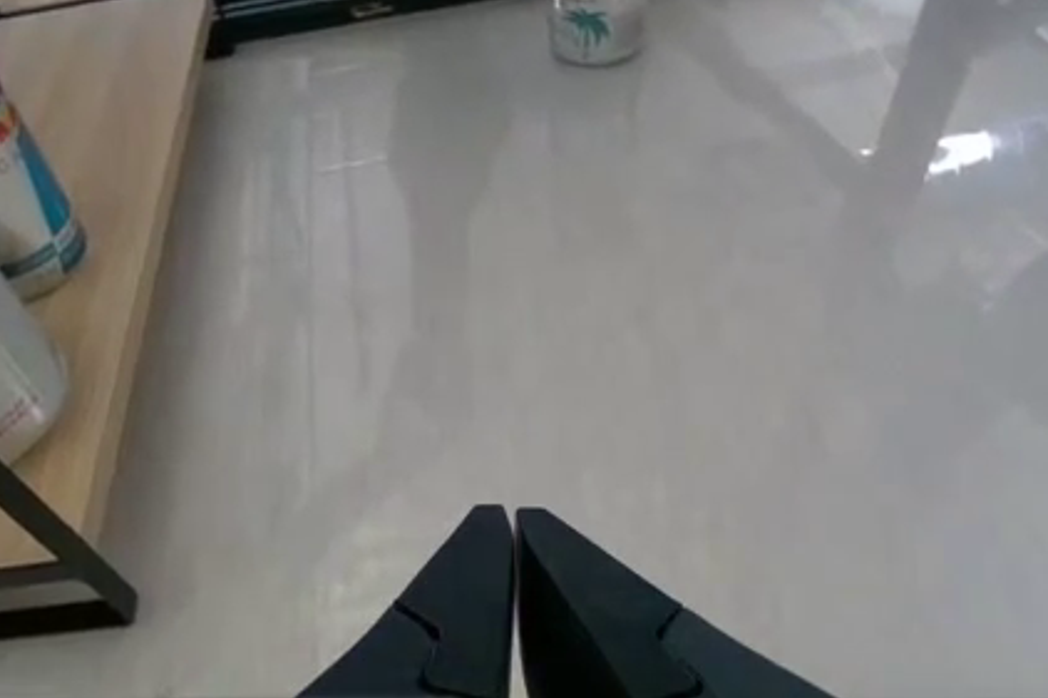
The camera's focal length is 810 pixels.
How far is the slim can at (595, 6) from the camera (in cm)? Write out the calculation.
Physical size: about 5.3 cm
Endpoints: (550, 6), (646, 6)
Size in pixels = 646 - 550 = 96 px
Depth = focal length * physical size / size in pixels = 810 * 5.3 / 96 = 44.7 cm
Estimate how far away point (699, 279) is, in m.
0.351
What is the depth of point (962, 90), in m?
0.407
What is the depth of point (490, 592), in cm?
7.8
